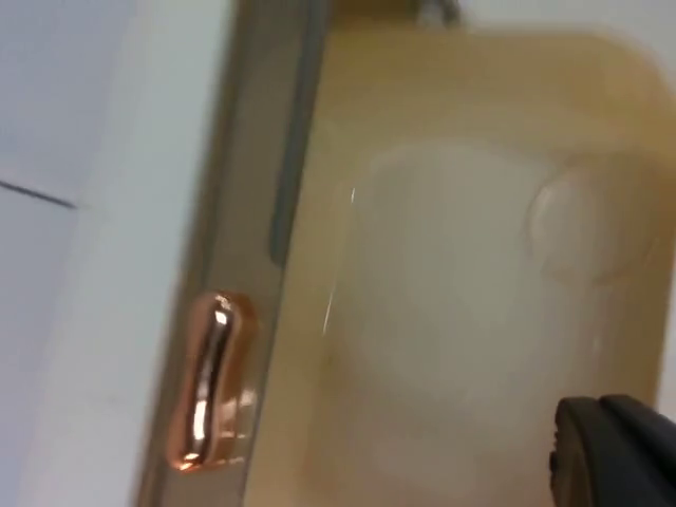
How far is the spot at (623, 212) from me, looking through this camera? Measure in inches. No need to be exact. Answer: It's about 14 inches away.
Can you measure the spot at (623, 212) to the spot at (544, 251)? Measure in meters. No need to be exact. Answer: The distance is about 0.05 meters.
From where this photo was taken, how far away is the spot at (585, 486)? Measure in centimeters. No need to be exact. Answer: 10 centimeters.
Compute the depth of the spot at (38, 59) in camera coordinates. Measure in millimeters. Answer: Around 378 millimeters.
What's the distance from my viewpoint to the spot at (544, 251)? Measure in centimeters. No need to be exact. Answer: Maybe 39 centimeters.
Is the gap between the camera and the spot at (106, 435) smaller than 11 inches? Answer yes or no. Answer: no
